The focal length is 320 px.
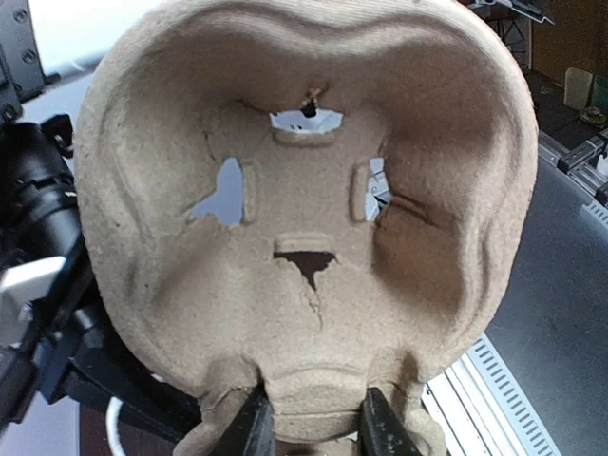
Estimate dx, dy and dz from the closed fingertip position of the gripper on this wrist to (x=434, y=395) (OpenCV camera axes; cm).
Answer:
(16.7, 16.5, 28.9)

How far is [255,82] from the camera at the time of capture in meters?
0.07

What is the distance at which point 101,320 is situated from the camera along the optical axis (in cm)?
10.0

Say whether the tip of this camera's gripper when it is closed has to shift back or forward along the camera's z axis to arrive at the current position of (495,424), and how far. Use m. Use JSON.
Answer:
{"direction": "forward", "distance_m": 0.230}

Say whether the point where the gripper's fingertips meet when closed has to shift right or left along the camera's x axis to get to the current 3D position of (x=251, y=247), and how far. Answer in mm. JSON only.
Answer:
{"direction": "left", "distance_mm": 21}

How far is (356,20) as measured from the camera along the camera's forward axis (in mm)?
48

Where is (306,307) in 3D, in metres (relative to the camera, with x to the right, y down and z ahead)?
(-0.002, 0.021, 0.094)

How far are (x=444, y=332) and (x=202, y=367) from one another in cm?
6.6

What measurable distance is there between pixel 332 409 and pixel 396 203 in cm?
6.5

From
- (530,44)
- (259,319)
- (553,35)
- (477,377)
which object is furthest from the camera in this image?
(530,44)

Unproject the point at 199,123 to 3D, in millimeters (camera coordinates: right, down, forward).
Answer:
(-30, -30, 78)

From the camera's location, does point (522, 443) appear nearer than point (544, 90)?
Yes

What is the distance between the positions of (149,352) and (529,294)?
1.693ft

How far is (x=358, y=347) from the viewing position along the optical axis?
85mm

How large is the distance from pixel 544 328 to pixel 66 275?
53.1 cm

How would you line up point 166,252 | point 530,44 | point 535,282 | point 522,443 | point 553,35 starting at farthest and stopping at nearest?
1. point 530,44
2. point 553,35
3. point 535,282
4. point 522,443
5. point 166,252

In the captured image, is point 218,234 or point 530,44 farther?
point 530,44

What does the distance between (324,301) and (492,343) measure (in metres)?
0.41

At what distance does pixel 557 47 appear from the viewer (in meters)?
1.76

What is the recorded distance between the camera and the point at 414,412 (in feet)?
0.29

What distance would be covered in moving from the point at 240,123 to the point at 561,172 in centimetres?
71.1

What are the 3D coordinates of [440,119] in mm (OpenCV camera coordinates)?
(33, -30, 74)

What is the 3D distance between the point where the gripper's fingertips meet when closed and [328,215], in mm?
61

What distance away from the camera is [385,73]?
0.217ft

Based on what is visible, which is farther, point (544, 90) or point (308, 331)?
point (544, 90)

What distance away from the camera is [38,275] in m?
0.10

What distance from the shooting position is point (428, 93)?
7.0 centimetres
